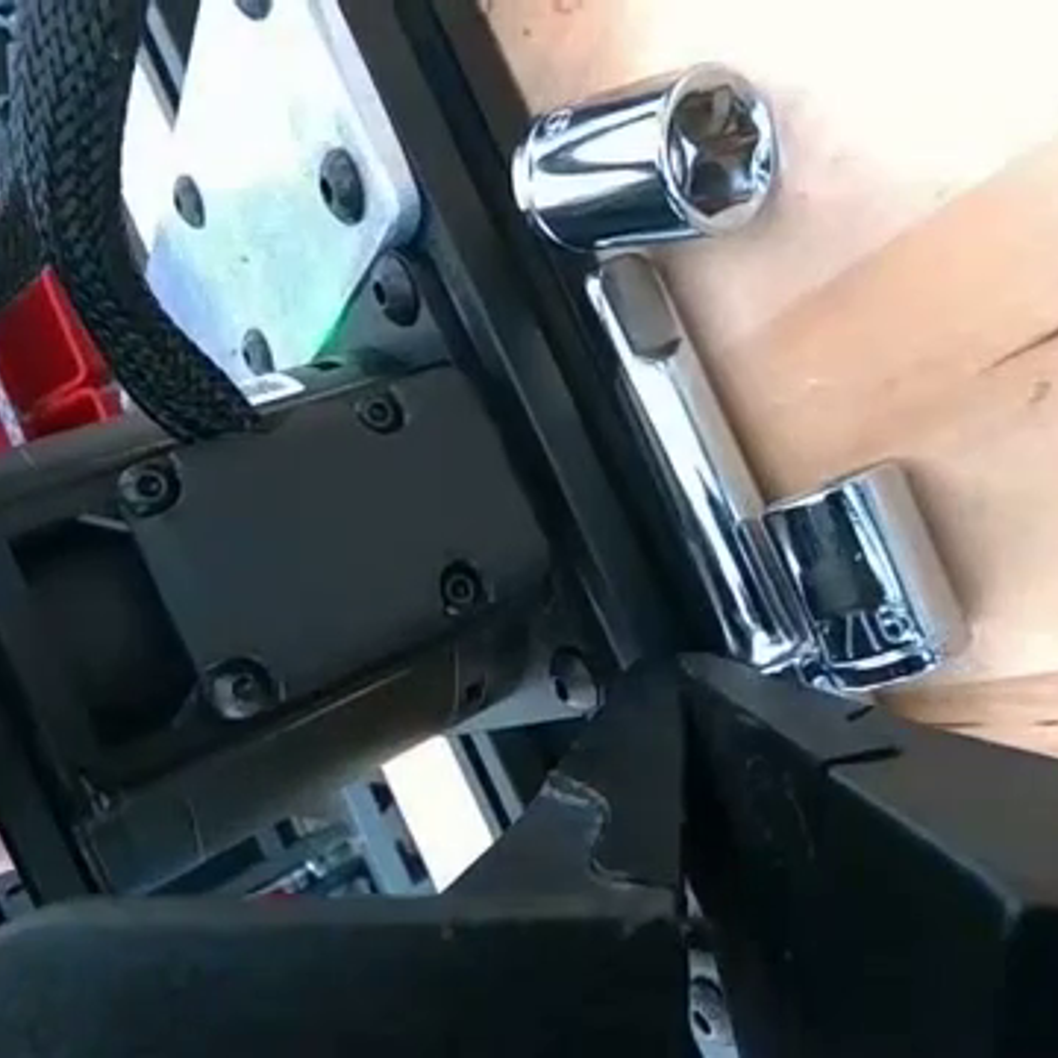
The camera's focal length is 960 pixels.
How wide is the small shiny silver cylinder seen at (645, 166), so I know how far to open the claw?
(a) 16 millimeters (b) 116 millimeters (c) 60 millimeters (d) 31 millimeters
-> a
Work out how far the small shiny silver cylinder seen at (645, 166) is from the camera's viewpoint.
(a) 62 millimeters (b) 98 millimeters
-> b
